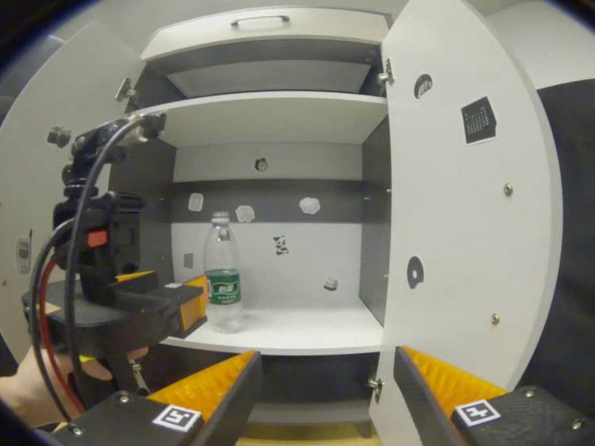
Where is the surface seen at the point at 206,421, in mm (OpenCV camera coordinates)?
(-39, 83, 63)

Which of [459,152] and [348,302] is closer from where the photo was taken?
[459,152]

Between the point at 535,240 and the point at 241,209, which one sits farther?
the point at 241,209

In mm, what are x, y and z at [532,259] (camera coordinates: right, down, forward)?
(136, 19, 99)

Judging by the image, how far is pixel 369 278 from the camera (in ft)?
1.707

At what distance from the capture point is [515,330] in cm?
10.0

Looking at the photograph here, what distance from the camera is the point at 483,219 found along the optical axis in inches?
5.97

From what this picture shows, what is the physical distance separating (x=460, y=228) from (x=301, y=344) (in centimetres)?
29.6

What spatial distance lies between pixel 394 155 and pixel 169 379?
0.732 metres

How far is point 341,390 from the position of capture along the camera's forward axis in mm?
444

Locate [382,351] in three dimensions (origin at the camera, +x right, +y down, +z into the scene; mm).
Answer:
(132, 231, 337)

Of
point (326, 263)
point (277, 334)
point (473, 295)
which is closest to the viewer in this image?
point (473, 295)

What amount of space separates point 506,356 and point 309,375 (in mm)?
529

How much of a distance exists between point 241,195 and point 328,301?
14.15 inches

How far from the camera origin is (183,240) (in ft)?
2.001

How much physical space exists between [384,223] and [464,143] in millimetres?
277

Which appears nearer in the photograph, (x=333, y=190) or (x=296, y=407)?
(x=296, y=407)

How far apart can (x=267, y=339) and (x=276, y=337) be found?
17mm

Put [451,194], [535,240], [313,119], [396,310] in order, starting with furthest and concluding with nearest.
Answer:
[313,119], [396,310], [451,194], [535,240]

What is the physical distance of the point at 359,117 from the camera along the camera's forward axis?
45.3cm

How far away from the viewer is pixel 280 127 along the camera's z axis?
525 mm

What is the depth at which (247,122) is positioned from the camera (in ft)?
1.615

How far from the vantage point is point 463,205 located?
178mm
